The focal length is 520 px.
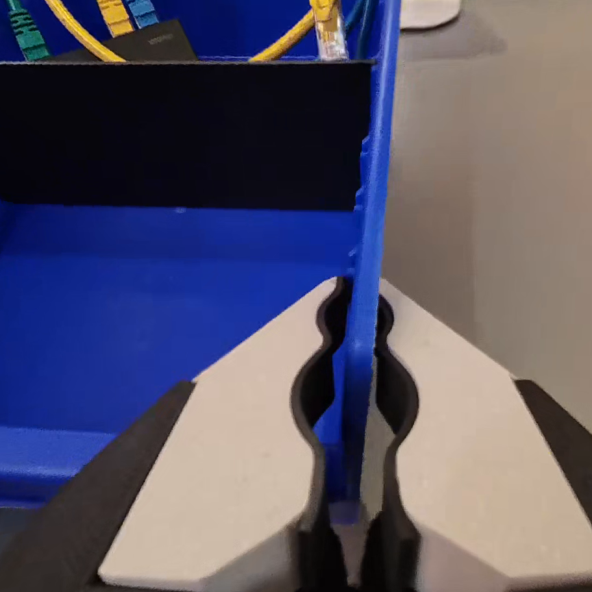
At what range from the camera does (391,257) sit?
256mm

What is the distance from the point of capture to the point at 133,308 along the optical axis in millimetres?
240

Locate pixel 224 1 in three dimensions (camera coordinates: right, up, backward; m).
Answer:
(-0.037, 0.162, -0.315)

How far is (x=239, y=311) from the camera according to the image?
232 millimetres

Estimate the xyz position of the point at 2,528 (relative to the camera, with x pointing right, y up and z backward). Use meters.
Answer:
(-0.105, -0.087, -0.201)

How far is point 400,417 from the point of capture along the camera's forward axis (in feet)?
0.337

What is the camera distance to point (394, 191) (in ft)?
0.949

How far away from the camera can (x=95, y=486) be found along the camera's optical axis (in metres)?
0.078

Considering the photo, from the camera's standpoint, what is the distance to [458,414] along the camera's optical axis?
84 mm

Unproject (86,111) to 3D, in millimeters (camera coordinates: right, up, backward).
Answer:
(-82, 73, -232)

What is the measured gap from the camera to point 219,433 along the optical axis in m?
0.085

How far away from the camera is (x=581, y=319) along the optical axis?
212 millimetres
